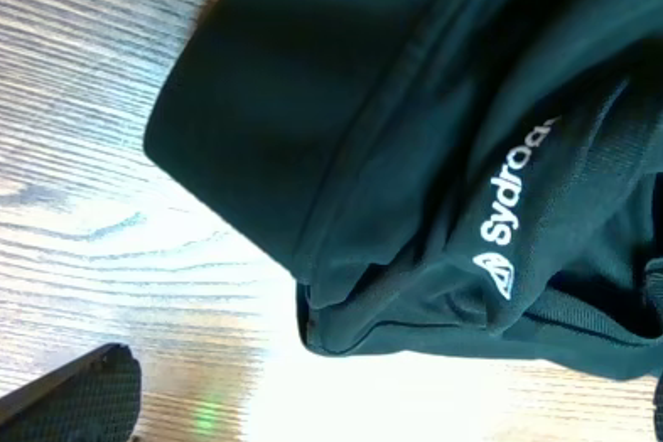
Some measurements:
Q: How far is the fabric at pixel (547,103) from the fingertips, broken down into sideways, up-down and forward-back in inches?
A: Right by 1.6 in; up by 1.0 in; forward by 2.9 in
